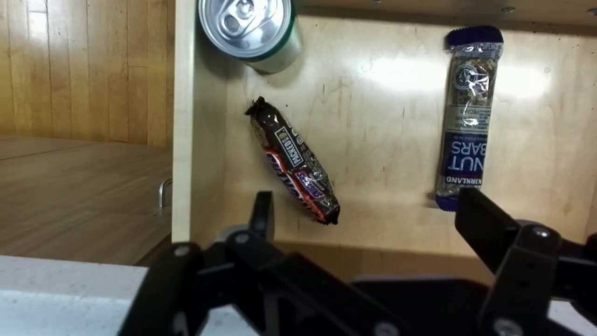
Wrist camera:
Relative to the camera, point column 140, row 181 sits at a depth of 0.543 meters.
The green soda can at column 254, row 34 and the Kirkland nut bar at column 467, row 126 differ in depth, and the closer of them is the green soda can.
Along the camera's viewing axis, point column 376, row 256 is 0.319 meters out.
